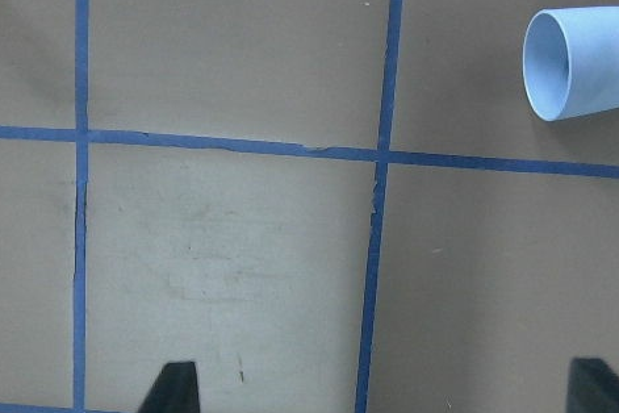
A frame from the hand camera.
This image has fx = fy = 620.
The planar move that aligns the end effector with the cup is 14.8 centimetres right and 9.4 centimetres up.
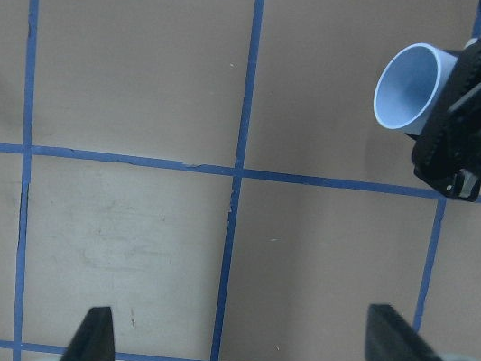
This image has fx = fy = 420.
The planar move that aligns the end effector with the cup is 17.1 centimetres right and 11.0 centimetres up.
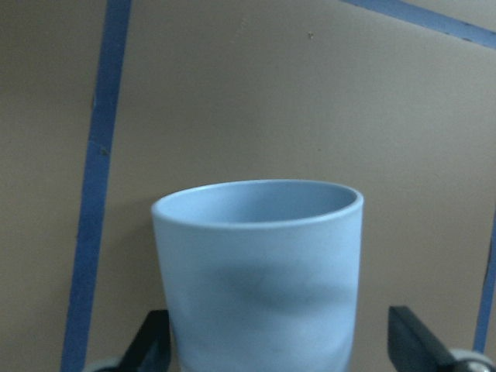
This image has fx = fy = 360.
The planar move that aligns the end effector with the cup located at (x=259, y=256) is 0.8 centimetres left and 3.8 centimetres up.
